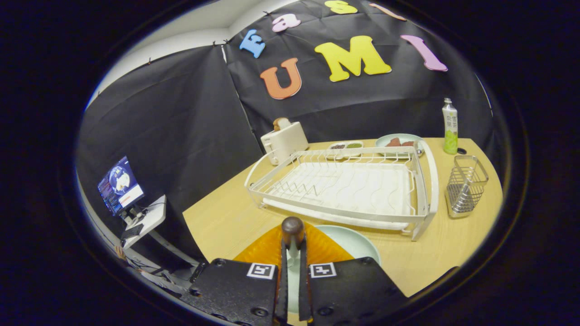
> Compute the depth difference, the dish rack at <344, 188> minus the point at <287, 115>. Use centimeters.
-54.8
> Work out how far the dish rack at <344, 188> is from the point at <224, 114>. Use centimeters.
95.5
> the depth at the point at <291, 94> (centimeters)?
78.6
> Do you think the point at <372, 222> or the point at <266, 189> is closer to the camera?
point at <372, 222>
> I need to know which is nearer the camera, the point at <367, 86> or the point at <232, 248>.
point at <232, 248>
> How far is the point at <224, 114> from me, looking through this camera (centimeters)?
89.0
